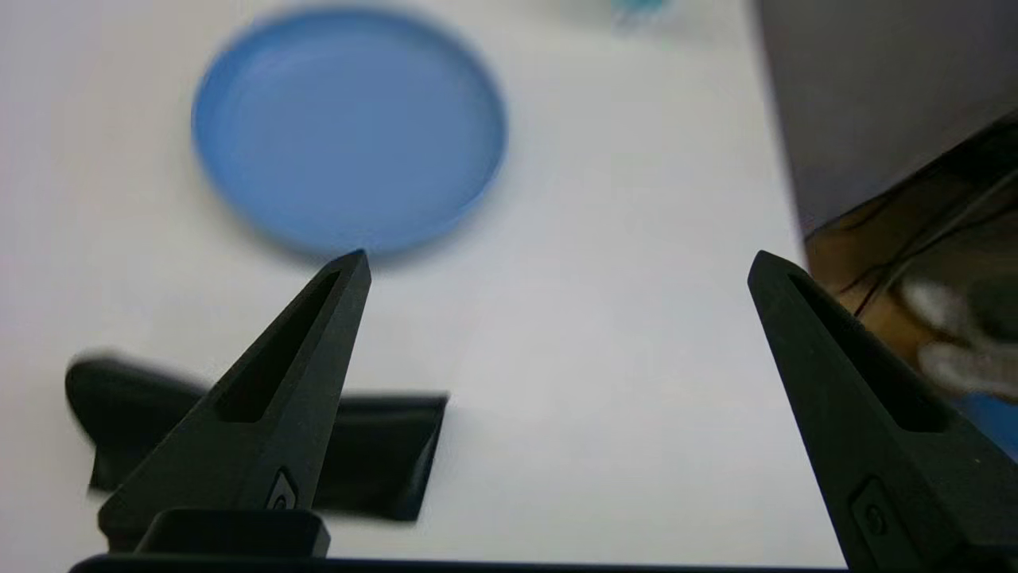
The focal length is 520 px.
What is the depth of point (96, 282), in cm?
29.6
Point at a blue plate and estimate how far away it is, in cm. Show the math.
Position in the image: (349, 127)
Edge pixels: (191, 128), (505, 135)
Apparent span = sqrt((505 - 191)^2 + (135 - 128)^2) = 314 px
Actual span: about 20.4 cm
Depth = focal length * actual span / apparent span = 520 * 20.4 / 314 = 33.8 cm
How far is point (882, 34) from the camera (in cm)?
59.9
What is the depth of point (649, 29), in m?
0.480
